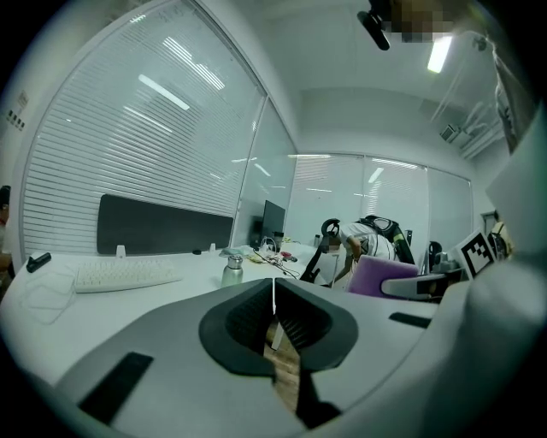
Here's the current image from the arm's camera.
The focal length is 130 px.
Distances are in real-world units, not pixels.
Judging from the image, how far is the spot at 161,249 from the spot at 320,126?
Around 3.00 m.
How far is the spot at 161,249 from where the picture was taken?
Around 0.52 m.
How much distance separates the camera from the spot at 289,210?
Around 2.26 m.
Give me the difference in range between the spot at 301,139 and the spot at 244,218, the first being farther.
Around 1.14 m.
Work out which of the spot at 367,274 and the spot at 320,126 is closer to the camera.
The spot at 367,274.
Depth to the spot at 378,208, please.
Around 1.71 m.
